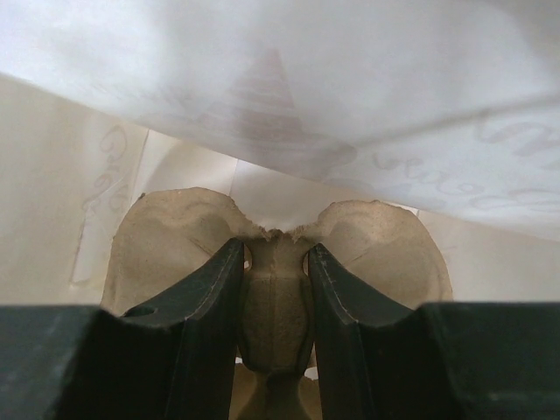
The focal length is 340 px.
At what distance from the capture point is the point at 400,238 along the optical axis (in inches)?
5.88

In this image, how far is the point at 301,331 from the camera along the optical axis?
118mm

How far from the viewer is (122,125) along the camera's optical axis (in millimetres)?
265

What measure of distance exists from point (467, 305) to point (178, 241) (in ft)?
0.423

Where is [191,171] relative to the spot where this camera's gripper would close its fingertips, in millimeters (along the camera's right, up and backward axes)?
(-68, 48, -120)

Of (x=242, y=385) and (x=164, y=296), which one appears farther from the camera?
(x=242, y=385)

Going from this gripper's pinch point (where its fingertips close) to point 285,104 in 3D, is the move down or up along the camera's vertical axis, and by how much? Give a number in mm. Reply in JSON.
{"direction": "up", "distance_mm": 68}

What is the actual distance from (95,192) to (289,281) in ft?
0.682

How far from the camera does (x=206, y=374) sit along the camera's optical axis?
7.8 cm

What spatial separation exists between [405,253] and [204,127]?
11.6 cm

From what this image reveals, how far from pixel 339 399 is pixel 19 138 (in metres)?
0.279

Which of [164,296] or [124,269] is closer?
[164,296]

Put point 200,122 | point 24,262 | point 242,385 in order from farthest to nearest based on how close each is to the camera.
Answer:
point 24,262, point 200,122, point 242,385

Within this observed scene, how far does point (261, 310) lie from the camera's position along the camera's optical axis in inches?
4.65

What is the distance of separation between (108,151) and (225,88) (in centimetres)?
15.3

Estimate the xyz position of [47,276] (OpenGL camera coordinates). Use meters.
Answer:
(-0.170, -0.048, -0.246)

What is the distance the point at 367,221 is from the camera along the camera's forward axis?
0.147 metres

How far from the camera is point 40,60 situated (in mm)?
163

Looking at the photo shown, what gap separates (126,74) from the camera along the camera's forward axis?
0.163 meters

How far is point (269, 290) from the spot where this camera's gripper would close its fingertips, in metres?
0.031

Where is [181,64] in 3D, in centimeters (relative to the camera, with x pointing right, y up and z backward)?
(-4.5, 6.6, -15.4)

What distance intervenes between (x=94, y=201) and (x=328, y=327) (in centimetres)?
23.6

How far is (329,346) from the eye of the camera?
3.51 inches

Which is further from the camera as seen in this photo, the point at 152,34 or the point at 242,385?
the point at 152,34

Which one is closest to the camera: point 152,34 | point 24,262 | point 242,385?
point 242,385

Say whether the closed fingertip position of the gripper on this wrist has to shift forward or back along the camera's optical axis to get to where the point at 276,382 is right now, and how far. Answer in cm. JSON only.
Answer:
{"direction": "back", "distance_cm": 3.5}

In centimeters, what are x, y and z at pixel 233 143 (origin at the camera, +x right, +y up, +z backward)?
(-2.6, 3.6, -18.4)
